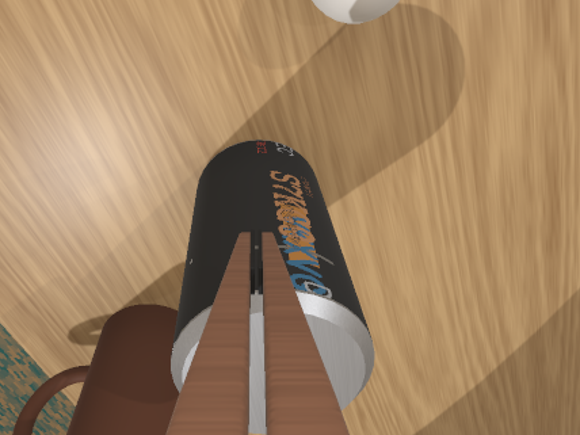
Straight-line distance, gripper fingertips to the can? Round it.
roughly 3 cm
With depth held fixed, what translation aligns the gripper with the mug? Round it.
Slide 7 cm to the left and 13 cm down.
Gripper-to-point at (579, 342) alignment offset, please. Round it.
Roughly 23 cm to the right and 17 cm down.
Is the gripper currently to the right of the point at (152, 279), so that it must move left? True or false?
true
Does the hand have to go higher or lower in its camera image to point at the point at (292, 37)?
Should be up.
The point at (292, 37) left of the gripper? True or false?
false
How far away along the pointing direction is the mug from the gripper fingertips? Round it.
Around 5 cm to go.
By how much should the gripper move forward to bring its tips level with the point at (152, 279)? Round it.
About 12 cm along the axis.
